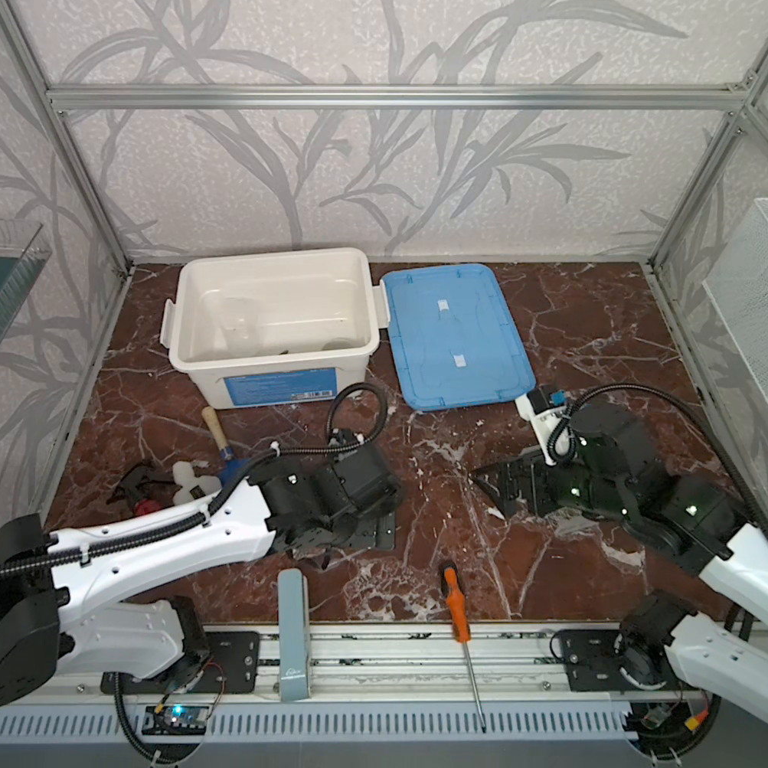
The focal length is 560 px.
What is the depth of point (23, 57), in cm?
88.8
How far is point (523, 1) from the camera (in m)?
0.873
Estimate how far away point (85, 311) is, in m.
1.141
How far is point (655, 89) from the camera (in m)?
0.975
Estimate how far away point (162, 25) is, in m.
0.895
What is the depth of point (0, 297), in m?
0.684
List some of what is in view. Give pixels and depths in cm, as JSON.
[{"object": "orange handled screwdriver", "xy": [452, 581], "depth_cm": 79.3}, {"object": "aluminium frame profile", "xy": [66, 97], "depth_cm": 95.7}, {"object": "grey teal bar", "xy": [294, 586], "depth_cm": 76.1}]
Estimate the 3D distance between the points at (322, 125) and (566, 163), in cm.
48.0
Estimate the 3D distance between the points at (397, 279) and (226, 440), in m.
0.483
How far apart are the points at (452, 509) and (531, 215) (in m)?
0.642
